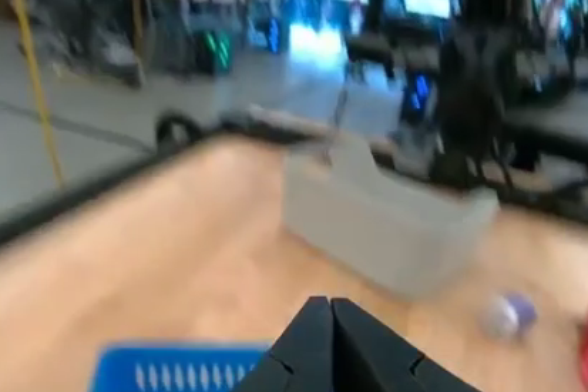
Query: I need to line up with the blue basket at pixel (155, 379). How far sideways? Report lengths in centimetres. Just the number. Use signs: + is right.
Result: -8.3
Query: how far till the fingertips are even with the blue basket
Report lengths in centimetres. Just the number.
Result: 11.9
Query: Determine, in the wrist camera frame, whether the TCP must shift up or down to point straight at the blue basket.
Result: down
